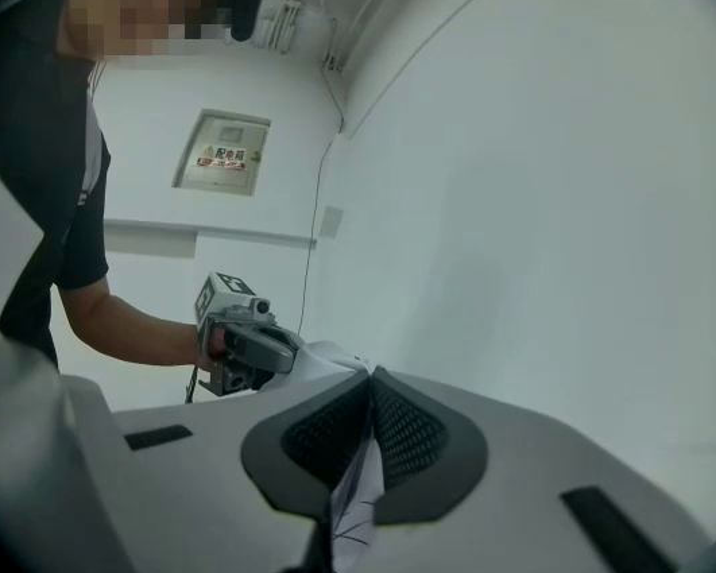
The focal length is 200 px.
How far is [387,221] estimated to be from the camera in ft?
2.16

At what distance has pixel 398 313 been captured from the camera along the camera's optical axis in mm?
584

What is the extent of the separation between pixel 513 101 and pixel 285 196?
3.640 feet

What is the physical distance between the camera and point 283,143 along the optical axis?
1067mm

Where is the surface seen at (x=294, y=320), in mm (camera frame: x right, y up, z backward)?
(-349, -187, -1108)

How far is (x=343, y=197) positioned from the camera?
3.391ft

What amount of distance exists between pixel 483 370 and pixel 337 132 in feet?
5.05

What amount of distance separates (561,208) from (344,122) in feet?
4.76

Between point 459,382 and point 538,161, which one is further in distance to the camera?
point 459,382

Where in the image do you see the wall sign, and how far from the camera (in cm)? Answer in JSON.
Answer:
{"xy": [221, 155], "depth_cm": 94.4}

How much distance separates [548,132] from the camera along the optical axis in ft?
0.69

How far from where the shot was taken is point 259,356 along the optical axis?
0.20 m

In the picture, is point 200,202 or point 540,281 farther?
point 200,202

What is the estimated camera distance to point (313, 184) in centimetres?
113.5

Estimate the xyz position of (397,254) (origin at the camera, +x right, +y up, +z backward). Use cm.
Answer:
(11.7, 9.8, -60.1)

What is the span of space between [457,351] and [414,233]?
32.3 centimetres

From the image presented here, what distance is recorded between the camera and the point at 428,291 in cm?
48.3

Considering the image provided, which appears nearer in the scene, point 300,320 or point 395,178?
point 395,178
